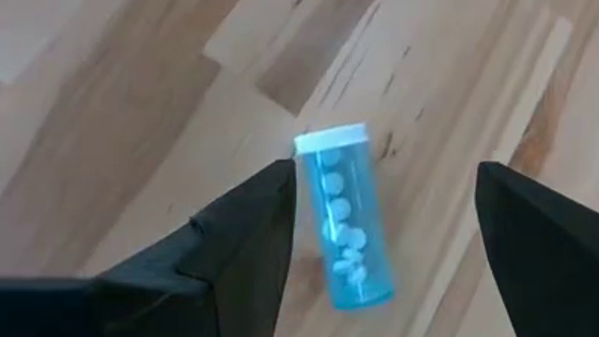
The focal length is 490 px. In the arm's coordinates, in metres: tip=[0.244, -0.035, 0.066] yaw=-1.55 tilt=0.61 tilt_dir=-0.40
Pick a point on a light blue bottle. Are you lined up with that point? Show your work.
Light blue bottle: pixel (333, 149)
Going straight down, the gripper lands at: (325, 191)
Error right in the picture ~ 0.003 m
Error up in the picture ~ 0.015 m
Picture right, in the arm's axes = (cos(yaw), sin(yaw)) = (cos(-1.55), sin(-1.55)) = (0.021, -1.000)
Picture up, in the arm's axes = (-sin(yaw), cos(yaw)) = (1.000, 0.021)
Move = error right * picture right + error up * picture up = 0.003 * (0.021, -1.000) + 0.015 * (1.000, 0.021) = (0.015, -0.003) m
Goal = tip + move = (0.244, -0.035) + (0.015, -0.003) = (0.259, -0.038) m
Length of the move = sqrt(0.015**2 + (-0.003)**2) = 0.015 m
Lined up (within 0.02 m)? 0.015 < 0.02, so yes
